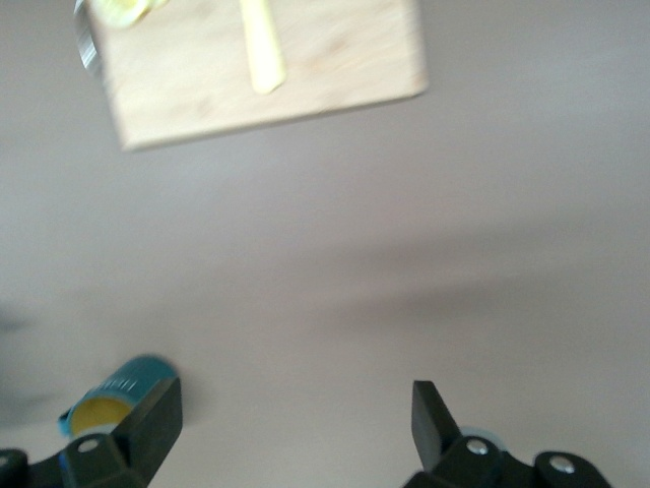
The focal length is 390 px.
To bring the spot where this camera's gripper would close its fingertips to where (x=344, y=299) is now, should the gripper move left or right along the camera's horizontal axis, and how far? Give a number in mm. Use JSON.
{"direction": "right", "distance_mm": 32}

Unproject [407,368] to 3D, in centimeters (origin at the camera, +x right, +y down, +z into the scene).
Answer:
(10.0, 15.3, 48.7)

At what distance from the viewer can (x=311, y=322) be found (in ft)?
1.576

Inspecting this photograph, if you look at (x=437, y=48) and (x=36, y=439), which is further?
(x=36, y=439)

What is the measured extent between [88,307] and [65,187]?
0.483 ft

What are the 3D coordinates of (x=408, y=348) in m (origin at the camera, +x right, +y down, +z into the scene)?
(0.100, 0.126, 0.483)

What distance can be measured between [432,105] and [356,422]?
39.6cm

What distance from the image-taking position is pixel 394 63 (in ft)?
1.379

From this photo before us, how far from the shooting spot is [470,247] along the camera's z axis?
0.462 metres

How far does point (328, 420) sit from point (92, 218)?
0.381 meters

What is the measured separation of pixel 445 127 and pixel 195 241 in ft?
1.042

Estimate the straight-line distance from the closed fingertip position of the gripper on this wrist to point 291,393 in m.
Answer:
0.357

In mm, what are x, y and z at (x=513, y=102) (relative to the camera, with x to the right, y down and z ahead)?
(207, -160, 435)

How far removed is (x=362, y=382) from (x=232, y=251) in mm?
229

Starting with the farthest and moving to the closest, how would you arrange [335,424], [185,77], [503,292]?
[335,424] → [503,292] → [185,77]

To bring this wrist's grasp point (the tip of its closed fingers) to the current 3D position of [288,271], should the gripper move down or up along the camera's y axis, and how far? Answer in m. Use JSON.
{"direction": "up", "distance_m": 0.028}

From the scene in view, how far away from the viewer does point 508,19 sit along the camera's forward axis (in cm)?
42.1

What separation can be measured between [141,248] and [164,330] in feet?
0.346

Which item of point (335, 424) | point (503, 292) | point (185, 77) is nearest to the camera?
point (185, 77)

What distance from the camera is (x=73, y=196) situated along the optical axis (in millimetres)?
460

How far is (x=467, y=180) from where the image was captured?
450 mm

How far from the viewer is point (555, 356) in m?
0.481

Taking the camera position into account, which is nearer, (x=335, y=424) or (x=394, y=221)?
(x=394, y=221)

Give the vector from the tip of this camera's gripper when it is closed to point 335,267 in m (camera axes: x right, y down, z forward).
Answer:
(0.020, -0.033, 0.305)

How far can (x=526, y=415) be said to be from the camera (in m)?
0.494

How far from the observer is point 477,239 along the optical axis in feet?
1.510

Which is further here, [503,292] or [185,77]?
[503,292]
